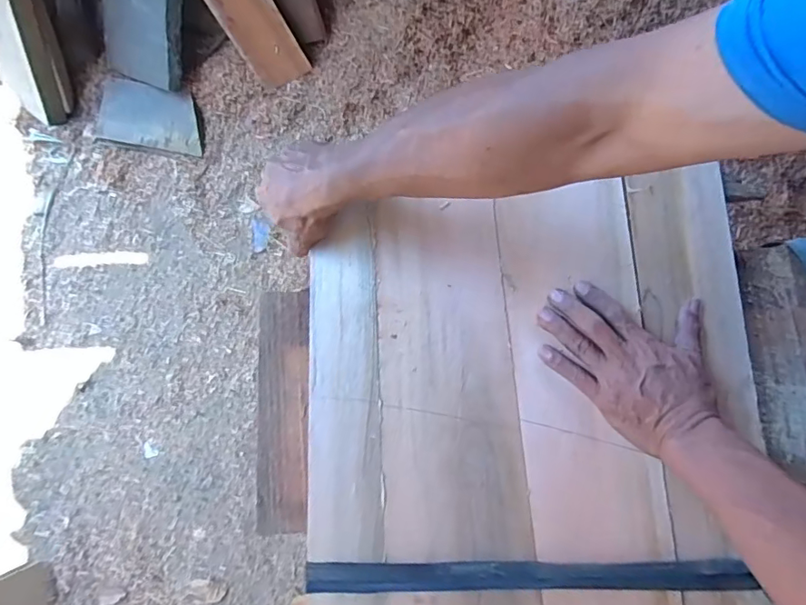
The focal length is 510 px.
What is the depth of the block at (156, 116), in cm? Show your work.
Opposite edges: (98, 109), (201, 130)
Real span ≈ 21.9 cm
Span in pixels = sqrt((201 - 98)^2 + (130 - 109)^2) = 105 px
Depth = focal length * real span / span in pixels = 510 * 21.9 / 105 = 106.4 cm
